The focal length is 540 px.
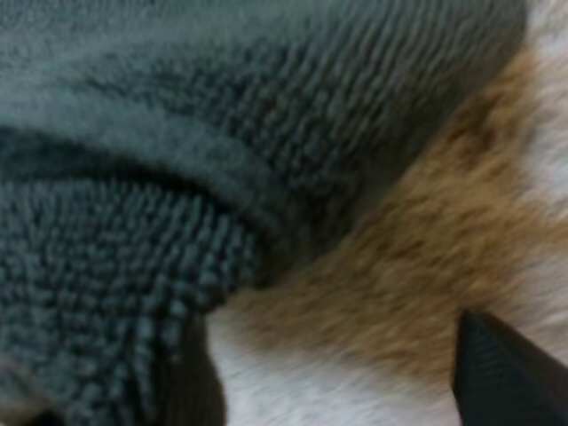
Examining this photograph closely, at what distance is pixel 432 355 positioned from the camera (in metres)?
0.176

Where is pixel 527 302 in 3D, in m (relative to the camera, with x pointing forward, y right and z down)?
(0.167, 0.073, 0.025)

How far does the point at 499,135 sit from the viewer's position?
157mm

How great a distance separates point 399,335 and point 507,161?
0.064 metres

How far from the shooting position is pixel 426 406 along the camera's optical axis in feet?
0.591

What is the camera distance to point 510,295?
168 mm

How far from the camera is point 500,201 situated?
16.4 cm

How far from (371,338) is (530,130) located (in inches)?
3.18

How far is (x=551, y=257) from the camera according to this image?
166 millimetres

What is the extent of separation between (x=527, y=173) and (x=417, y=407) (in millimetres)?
83

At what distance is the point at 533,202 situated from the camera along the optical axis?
16.3 centimetres

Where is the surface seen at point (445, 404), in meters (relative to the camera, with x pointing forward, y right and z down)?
(0.179, 0.051, 0.060)

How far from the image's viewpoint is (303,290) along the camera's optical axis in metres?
0.179

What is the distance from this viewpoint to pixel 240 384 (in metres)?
0.190

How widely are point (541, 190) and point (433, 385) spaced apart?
7.1cm

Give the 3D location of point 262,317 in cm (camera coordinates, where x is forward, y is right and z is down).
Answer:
(18.3, -1.0, 3.3)

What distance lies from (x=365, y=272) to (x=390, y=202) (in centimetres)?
2.4

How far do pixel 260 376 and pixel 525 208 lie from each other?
10.3 centimetres
